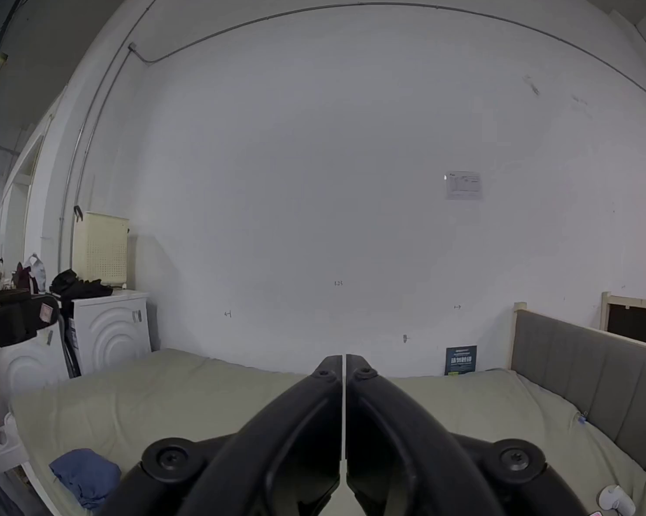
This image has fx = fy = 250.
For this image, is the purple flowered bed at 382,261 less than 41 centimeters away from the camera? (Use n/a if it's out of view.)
n/a
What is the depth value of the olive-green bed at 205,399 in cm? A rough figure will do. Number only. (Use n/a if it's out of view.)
82
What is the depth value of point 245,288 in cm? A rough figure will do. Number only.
134
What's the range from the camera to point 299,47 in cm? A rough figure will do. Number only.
137
